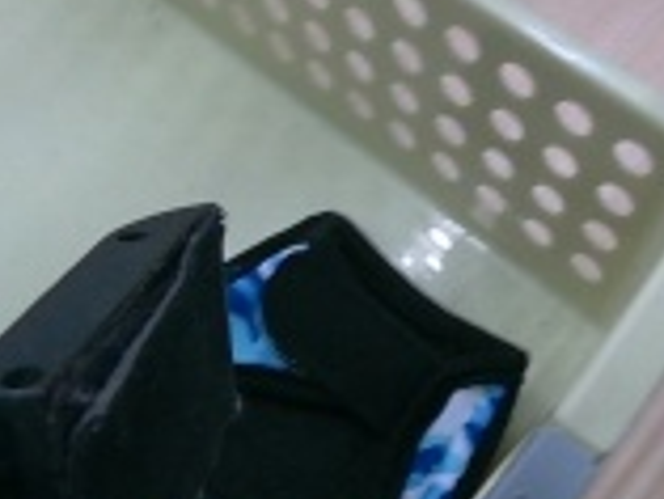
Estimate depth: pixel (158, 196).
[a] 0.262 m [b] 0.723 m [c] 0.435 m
a
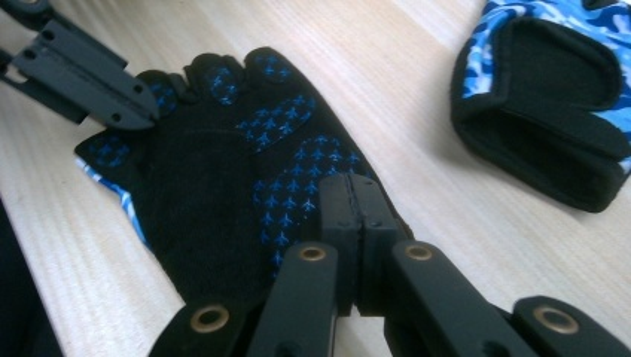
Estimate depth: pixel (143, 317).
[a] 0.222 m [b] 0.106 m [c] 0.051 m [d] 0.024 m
b
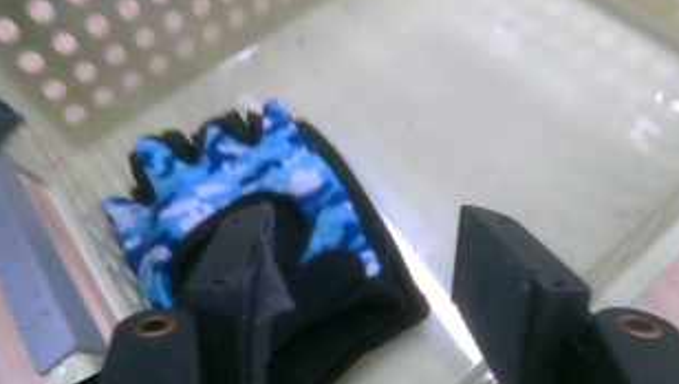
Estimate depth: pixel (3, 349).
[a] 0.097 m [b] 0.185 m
b
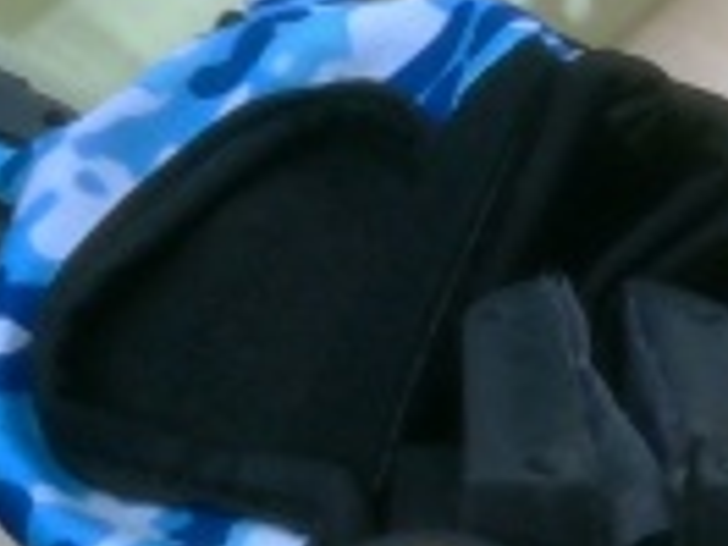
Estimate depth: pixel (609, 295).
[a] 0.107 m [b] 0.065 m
a
